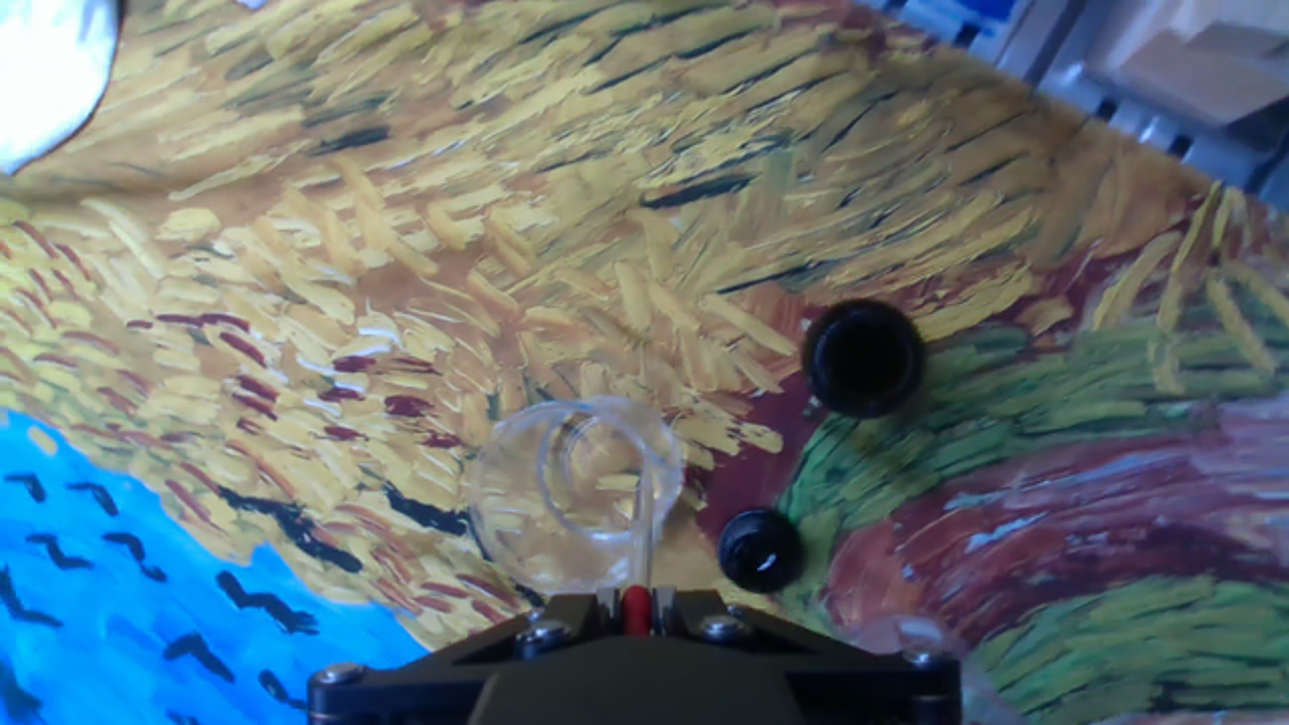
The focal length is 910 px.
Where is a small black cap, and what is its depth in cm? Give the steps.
Position in the image: (758, 550)
Edge pixels: (718, 551), (802, 551)
Span in pixels = 802 - 718 = 84 px
Actual span: about 4.4 cm
Depth = focal length * actual span / span in pixels = 910 * 4.4 / 84 = 47.7 cm
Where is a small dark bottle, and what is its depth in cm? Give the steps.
Position in the image: (861, 351)
Edge pixels: (804, 359), (925, 359)
Span in pixels = 925 - 804 = 121 px
Actual span: about 5.1 cm
Depth = focal length * actual span / span in pixels = 910 * 5.1 / 121 = 38.4 cm
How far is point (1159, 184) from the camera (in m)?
0.46
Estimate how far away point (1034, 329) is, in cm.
46.6
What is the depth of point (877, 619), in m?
0.48
